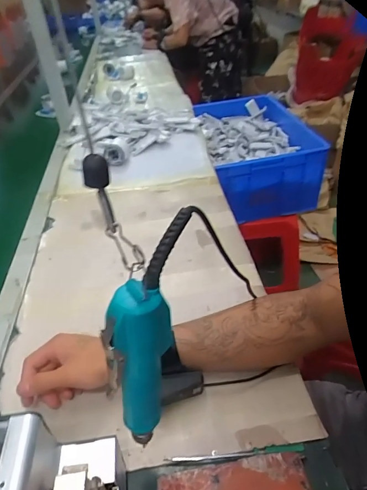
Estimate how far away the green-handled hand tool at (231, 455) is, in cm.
39.7
